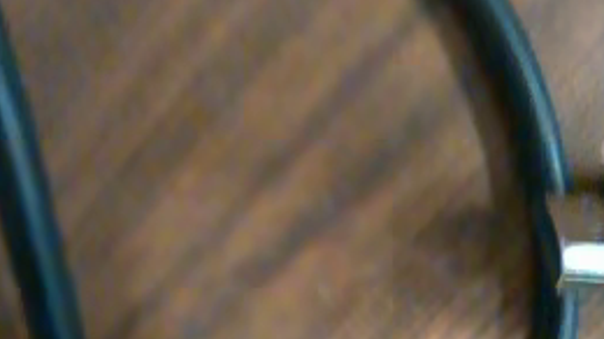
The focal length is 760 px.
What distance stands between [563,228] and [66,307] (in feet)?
0.201

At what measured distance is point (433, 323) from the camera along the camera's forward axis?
9.9 centimetres

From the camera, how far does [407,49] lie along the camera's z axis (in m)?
0.099

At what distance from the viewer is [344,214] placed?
100mm

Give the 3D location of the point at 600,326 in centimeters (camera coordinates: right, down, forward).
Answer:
(4.1, 2.1, 9.7)

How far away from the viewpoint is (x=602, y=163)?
0.318 ft

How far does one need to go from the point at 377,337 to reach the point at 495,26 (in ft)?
0.142

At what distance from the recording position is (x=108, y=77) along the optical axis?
0.335 ft

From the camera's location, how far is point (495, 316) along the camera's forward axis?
9.9cm

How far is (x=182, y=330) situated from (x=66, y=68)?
0.037 metres

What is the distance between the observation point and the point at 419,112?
9.9 centimetres

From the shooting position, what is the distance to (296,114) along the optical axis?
100 millimetres

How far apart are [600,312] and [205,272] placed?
0.176 feet

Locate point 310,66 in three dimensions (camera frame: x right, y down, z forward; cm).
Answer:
(0.1, -1.3, 10.0)

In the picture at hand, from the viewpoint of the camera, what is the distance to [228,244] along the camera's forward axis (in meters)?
0.101

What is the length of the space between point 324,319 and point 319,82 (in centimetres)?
3.1

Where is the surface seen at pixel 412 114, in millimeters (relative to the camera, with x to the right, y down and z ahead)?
(15, -7, 99)
